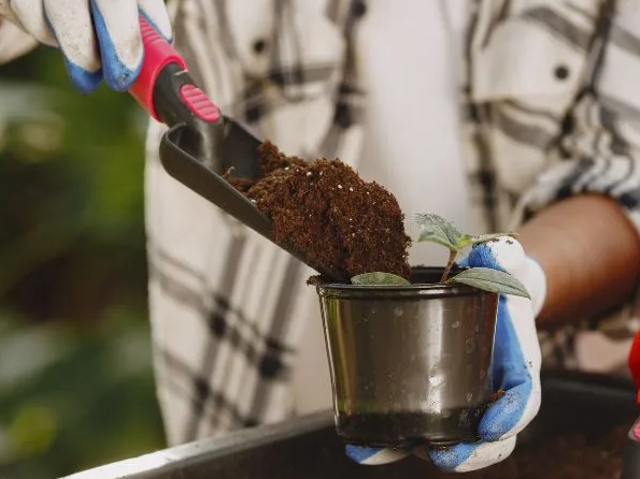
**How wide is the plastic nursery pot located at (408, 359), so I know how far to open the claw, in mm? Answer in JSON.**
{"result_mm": 104}

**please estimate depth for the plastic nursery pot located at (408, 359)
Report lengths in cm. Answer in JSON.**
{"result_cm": 116.2}

